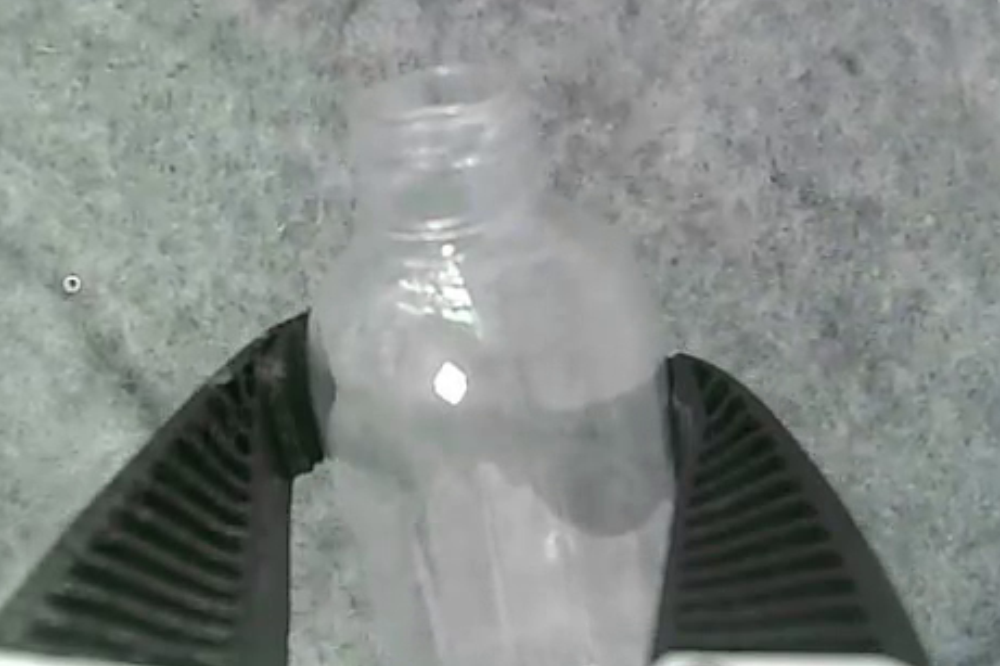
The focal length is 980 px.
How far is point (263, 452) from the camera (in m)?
0.111
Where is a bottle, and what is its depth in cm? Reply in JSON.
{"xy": [484, 339], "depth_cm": 13.0}
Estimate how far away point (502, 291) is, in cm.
13.2
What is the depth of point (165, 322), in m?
0.163
